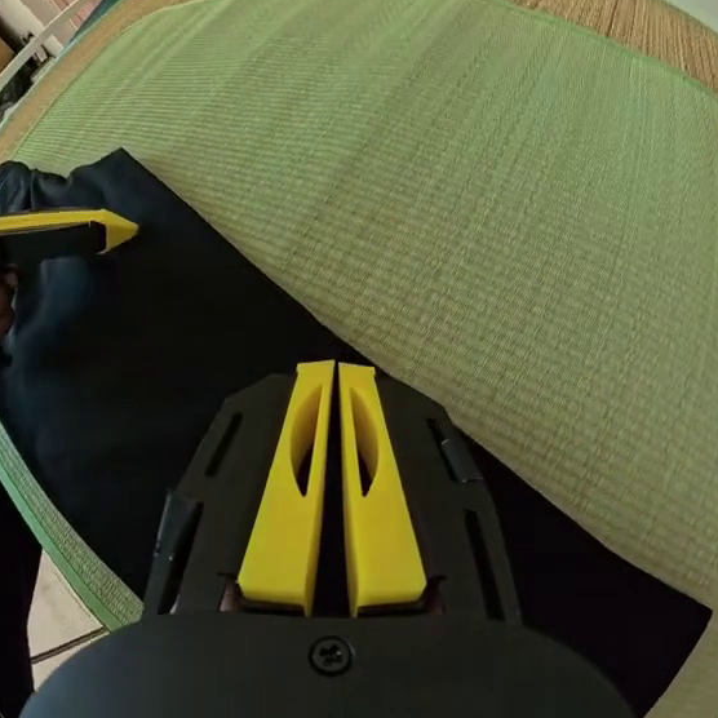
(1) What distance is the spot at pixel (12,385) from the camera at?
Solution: 25.8 cm from the camera.
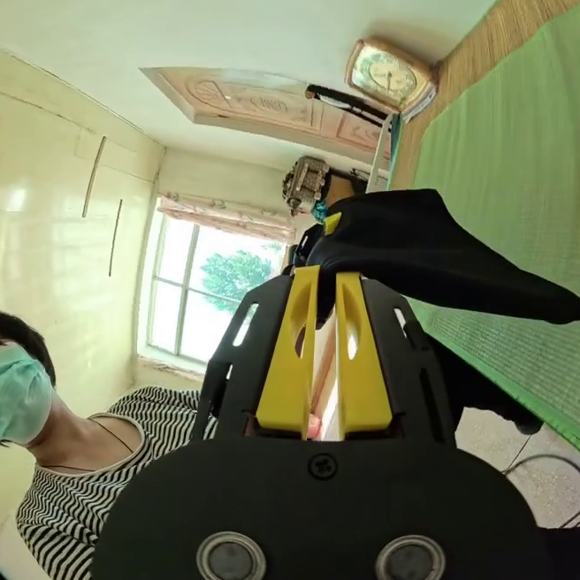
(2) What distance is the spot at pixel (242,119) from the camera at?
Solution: 217.4 cm from the camera.
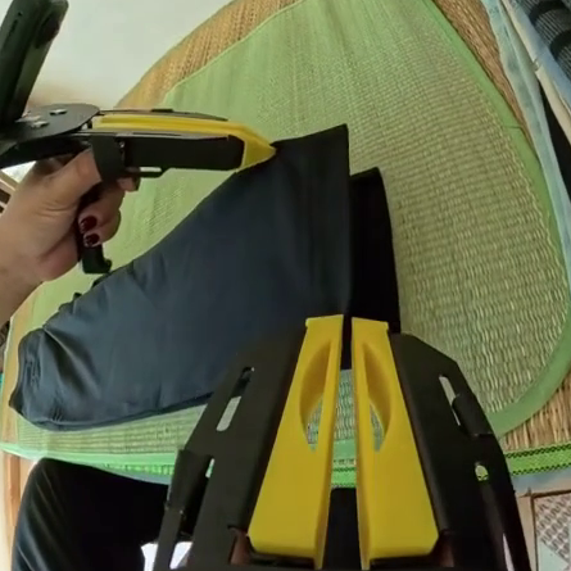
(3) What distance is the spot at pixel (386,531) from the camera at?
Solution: 5.4 cm from the camera.
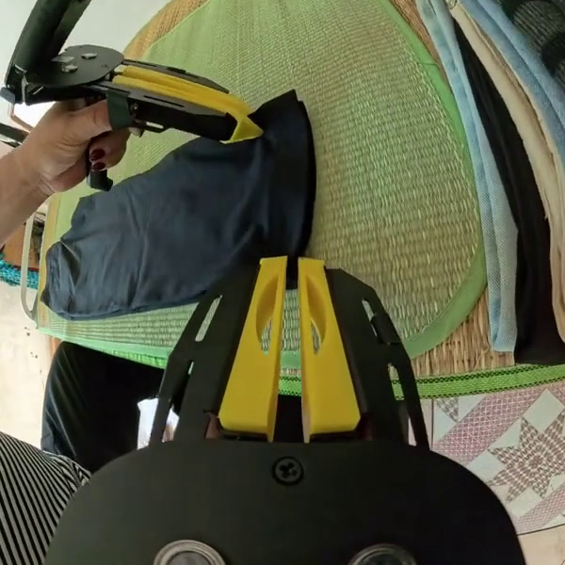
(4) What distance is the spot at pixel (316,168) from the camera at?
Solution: 23.4 cm from the camera.
